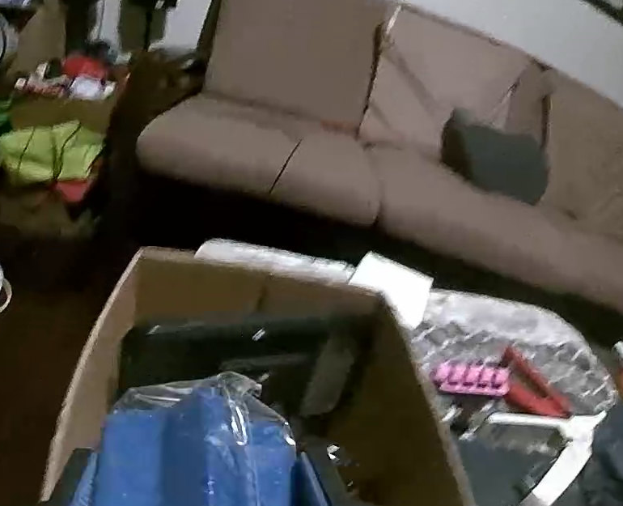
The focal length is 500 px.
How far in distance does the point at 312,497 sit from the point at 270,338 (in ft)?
0.746

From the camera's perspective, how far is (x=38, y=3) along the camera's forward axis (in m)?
1.392

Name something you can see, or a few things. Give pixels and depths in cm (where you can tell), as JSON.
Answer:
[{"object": "clear plastic bag", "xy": [195, 497]}, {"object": "cardboard box", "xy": [413, 407], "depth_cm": 28.9}]

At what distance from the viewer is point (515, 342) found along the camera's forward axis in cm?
69.7

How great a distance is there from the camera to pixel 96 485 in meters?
0.091

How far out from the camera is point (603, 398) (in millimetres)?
648

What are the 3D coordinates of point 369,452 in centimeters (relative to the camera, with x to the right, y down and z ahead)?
(4.4, 13.5, 32.9)

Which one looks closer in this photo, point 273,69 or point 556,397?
point 556,397

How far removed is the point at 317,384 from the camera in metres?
0.363

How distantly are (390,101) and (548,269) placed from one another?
2.346ft

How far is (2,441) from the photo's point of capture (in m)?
0.722

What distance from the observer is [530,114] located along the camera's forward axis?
1.680 meters

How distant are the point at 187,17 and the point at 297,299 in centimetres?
169.5

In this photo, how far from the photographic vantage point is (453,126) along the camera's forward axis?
151.1 cm

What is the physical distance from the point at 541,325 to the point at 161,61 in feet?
3.302

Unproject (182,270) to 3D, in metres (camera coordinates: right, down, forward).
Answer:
(-0.088, 0.012, 0.337)

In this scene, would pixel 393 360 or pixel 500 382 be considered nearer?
pixel 393 360

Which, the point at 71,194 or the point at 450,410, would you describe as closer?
the point at 450,410
